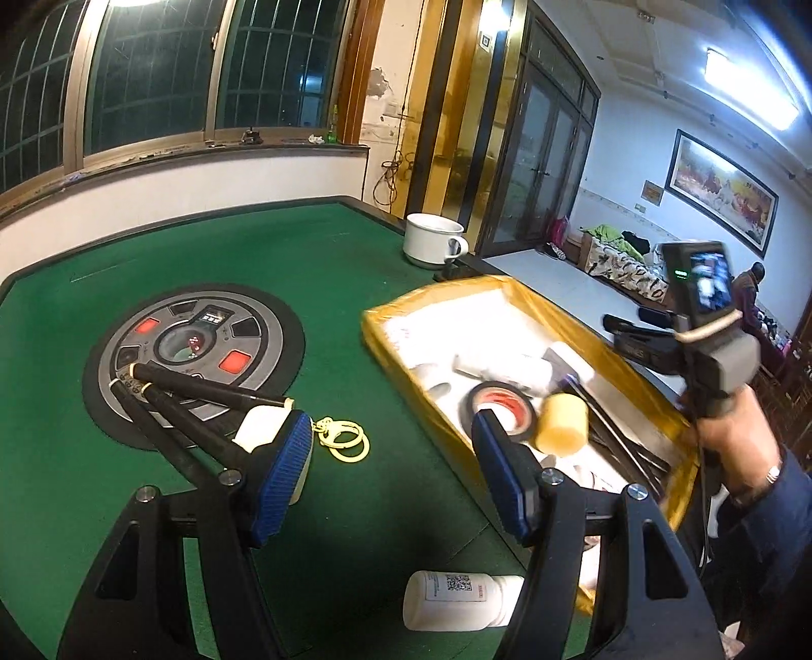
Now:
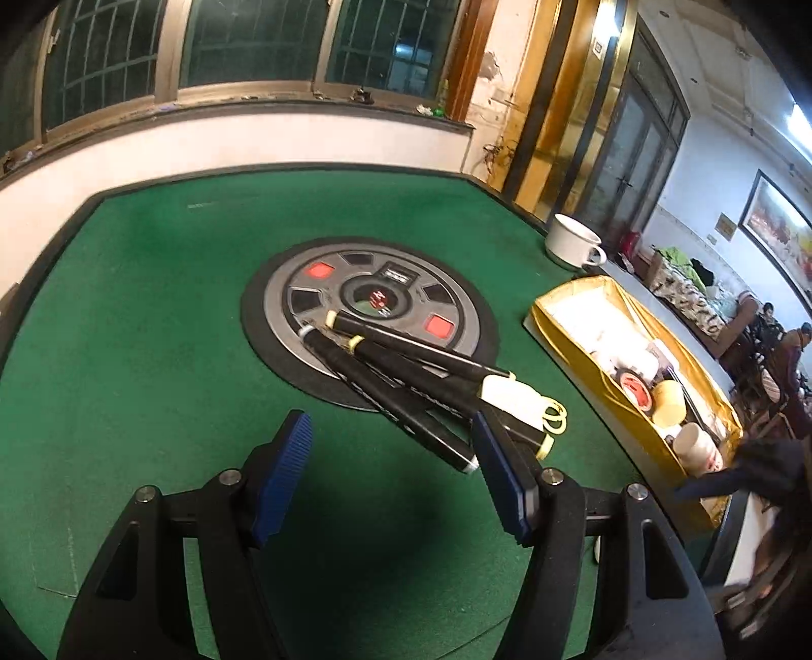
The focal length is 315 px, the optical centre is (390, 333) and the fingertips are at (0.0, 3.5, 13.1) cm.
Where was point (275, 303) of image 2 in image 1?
[106, 362]
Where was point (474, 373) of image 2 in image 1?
[244, 406]
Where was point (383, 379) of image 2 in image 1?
[158, 421]
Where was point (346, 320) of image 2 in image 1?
[143, 369]
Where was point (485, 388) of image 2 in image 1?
[245, 419]
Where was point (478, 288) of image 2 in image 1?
[298, 313]
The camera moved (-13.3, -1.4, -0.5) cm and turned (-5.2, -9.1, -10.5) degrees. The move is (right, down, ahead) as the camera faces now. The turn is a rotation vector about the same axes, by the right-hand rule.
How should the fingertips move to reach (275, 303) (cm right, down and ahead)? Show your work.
Match in image 1: (106, 362)
Lens distortion: too large to triangulate
Depth ≈ 24.3 cm
Right of the camera ≈ -9.4 cm
Down from the camera ≈ -2.5 cm
From the fingertips = (right, down, depth) - fingertips = (-9.4, -2.5, 24.3) - (0.0, 3.5, 13.1) = (-9.4, -6.0, 11.2) cm
Is that point where the fingertips would close? no
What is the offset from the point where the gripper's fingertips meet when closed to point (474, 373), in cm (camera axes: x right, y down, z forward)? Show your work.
Match in image 1: (244, 406)
Lens distortion: too large to triangulate
Depth ≈ 22.2 cm
Right of the camera ≈ 6.1 cm
Down from the camera ≈ 2.9 cm
From the fingertips = (right, down, depth) - fingertips = (6.1, 2.9, 22.2) - (0.0, 3.5, 13.1) = (6.1, -0.6, 9.1) cm
Is that point where the fingertips would close? no
